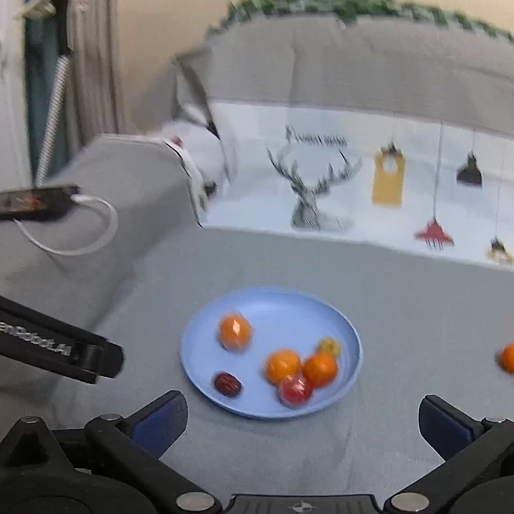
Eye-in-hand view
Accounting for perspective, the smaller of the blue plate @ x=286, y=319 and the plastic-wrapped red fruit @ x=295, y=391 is the plastic-wrapped red fruit.
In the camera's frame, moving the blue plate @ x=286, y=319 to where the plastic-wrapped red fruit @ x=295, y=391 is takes 13 mm right, 67 mm down and 107 mm back.
